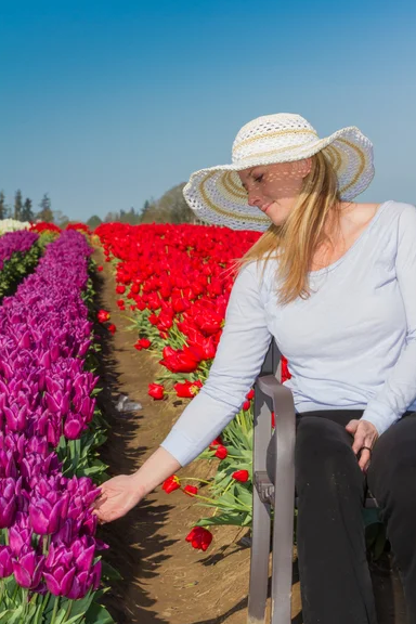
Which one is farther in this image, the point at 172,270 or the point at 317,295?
the point at 172,270

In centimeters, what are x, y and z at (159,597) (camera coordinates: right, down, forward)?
(-22, 131, 352)

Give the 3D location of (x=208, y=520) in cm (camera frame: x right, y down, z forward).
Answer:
(0, 90, 333)

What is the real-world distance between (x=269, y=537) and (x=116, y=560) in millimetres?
1310

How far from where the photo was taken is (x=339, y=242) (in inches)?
103

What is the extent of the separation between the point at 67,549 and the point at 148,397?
545cm

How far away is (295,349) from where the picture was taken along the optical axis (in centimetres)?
254

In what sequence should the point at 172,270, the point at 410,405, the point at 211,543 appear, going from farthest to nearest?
the point at 172,270 → the point at 211,543 → the point at 410,405

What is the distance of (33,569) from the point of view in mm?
1957

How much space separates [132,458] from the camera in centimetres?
559

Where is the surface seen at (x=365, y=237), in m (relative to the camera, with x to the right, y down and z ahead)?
(0.52, -0.25, 2.56)

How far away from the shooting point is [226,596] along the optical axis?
129 inches

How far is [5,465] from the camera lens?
2.42 meters

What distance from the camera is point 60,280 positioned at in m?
8.86

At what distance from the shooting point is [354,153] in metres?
2.81

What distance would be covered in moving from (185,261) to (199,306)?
400 centimetres

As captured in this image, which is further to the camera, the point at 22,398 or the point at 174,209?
the point at 174,209

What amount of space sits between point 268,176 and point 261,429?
871mm

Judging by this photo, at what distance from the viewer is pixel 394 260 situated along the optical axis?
8.37ft

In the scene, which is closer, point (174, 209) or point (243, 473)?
point (243, 473)

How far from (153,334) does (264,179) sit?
6500mm

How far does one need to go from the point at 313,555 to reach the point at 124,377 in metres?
6.51

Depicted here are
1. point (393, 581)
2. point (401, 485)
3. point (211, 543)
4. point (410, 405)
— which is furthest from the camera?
point (211, 543)
